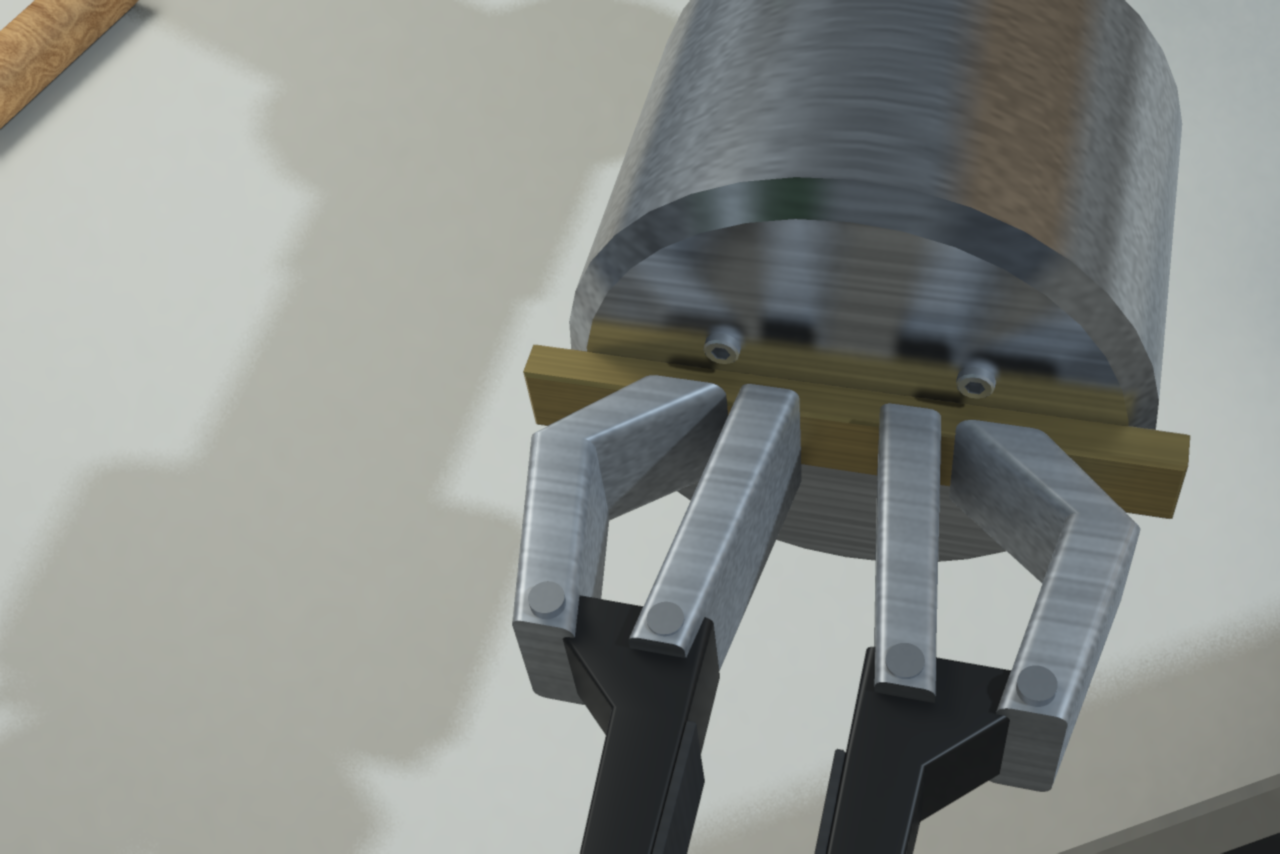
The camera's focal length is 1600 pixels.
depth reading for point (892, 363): 8.3 inches
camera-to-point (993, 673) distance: 7.4 inches
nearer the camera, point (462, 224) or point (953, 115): point (953, 115)
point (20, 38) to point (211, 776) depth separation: 7.2 inches
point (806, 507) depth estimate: 9.6 inches
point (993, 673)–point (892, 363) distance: 1.8 inches
